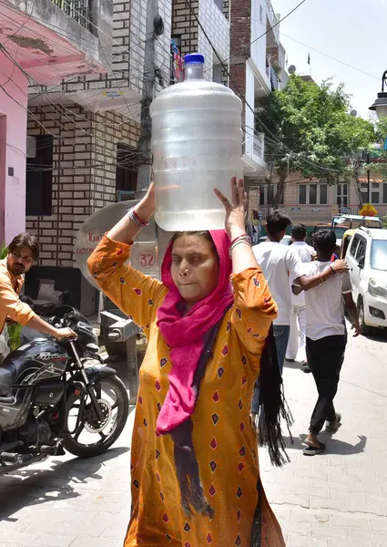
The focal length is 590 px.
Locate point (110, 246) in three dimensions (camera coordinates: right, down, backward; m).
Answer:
(-0.33, -0.11, -2.38)

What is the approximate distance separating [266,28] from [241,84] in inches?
232

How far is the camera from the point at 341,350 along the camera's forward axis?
4.95 m

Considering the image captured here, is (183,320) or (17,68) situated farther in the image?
(17,68)

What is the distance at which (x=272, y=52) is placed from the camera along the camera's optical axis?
3516 centimetres

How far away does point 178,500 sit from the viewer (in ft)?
6.67

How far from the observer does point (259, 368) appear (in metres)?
2.11

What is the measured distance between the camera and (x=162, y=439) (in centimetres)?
208

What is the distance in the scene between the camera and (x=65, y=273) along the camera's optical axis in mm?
11875

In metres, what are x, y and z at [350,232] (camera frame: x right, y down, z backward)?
(4.03, -1.04, -15.21)

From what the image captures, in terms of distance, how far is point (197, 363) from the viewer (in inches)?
78.9

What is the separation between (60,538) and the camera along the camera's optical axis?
3445 millimetres

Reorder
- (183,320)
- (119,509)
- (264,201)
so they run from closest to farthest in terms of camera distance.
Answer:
(183,320) → (119,509) → (264,201)

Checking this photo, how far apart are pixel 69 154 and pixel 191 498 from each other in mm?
10760

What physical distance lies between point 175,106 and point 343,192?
46.2 metres

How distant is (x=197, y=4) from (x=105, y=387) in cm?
1327

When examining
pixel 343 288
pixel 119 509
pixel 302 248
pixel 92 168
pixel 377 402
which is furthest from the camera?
pixel 92 168

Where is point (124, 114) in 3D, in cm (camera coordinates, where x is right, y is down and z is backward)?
(-148, -340, -1264)

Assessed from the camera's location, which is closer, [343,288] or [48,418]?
[48,418]

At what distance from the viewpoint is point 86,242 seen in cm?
712

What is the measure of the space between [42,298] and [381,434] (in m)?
8.27

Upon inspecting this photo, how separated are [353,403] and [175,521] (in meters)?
4.67

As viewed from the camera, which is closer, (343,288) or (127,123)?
(343,288)
